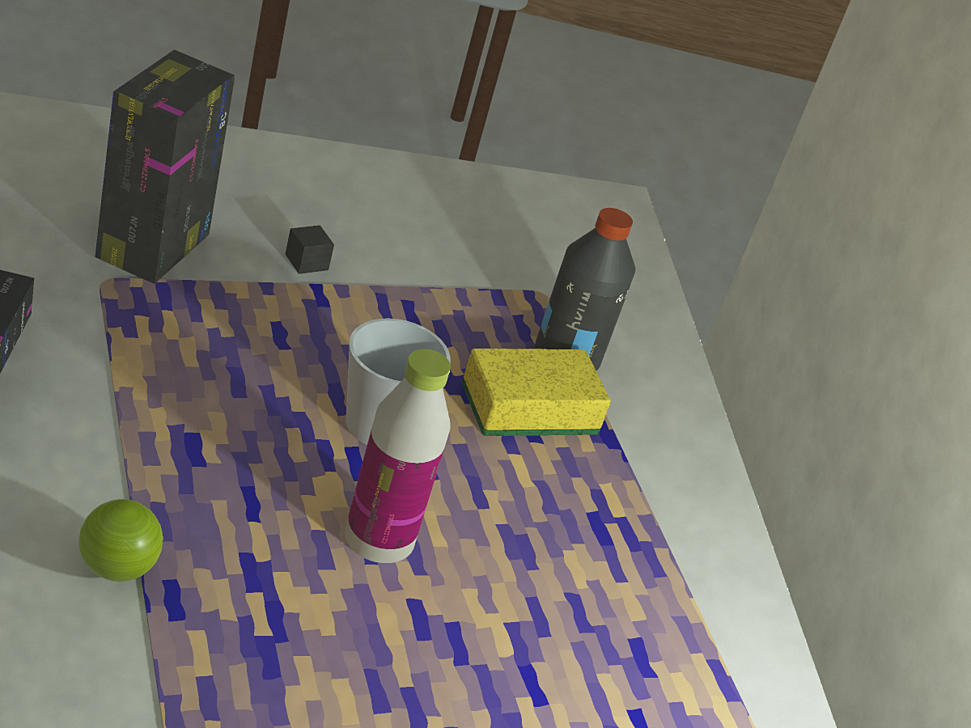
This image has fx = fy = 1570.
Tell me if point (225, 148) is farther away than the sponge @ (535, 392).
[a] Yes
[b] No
[a]

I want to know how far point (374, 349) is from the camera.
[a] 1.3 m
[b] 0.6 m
[a]

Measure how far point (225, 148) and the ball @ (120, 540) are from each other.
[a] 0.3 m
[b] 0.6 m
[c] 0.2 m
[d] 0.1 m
[b]

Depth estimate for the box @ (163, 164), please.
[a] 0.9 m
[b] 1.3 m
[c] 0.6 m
[b]

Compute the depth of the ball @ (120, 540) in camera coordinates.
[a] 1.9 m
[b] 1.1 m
[b]

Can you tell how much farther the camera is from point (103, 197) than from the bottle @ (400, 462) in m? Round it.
0.2 m

